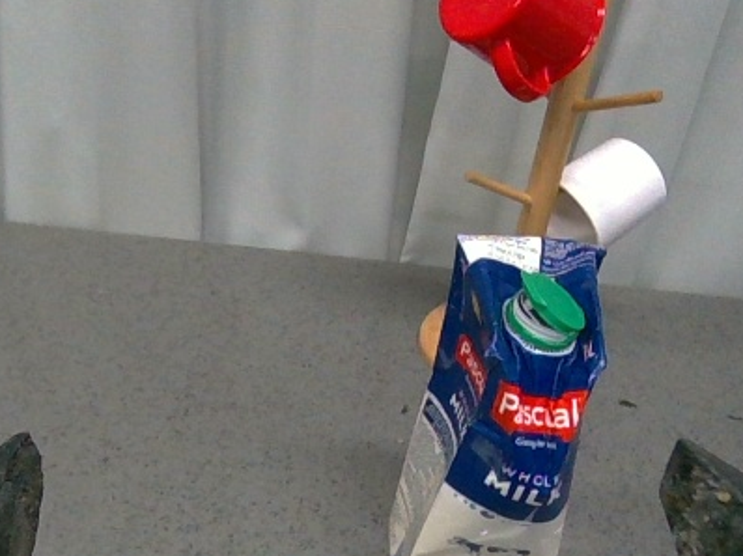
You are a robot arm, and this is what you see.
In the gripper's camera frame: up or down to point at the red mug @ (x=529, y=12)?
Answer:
up
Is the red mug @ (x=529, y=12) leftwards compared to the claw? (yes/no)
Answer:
no
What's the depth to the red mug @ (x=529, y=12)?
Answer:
40.2 centimetres
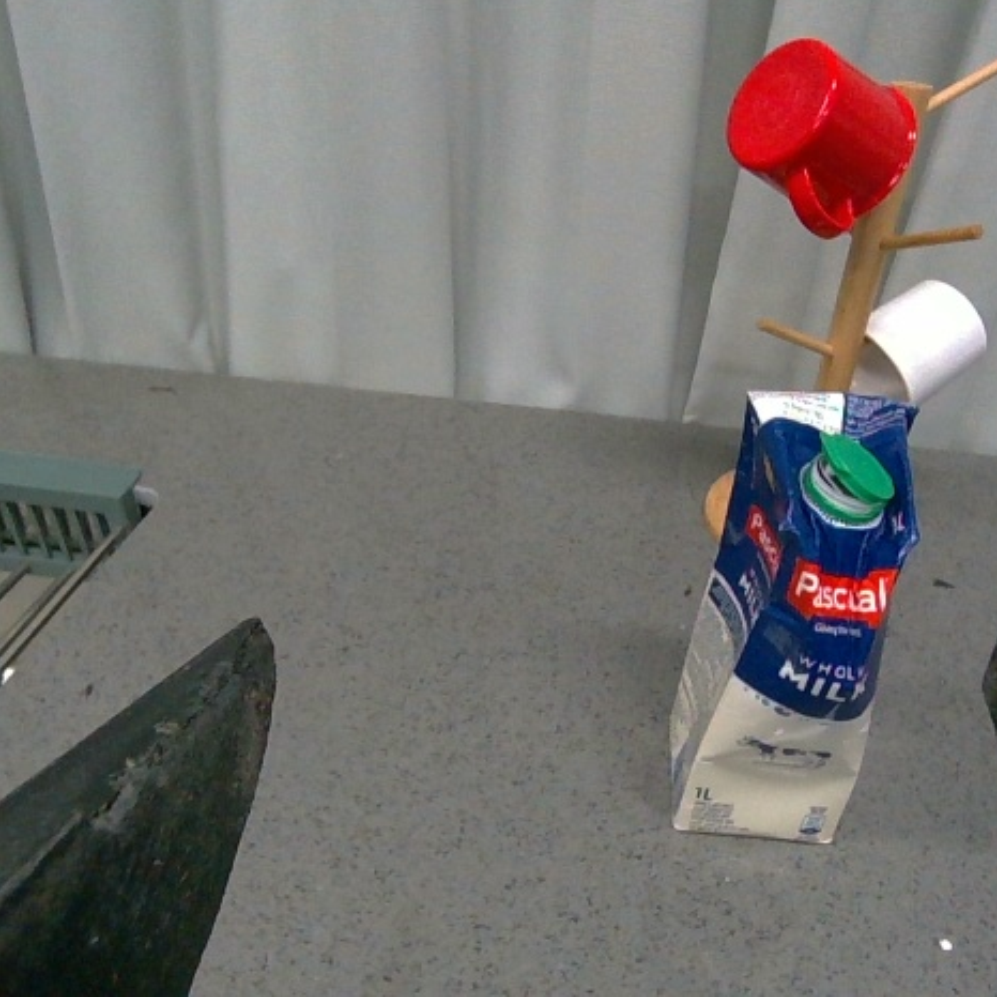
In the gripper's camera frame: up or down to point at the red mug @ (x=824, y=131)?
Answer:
up
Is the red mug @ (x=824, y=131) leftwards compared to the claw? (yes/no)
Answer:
no
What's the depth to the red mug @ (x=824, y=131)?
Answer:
40.1 centimetres
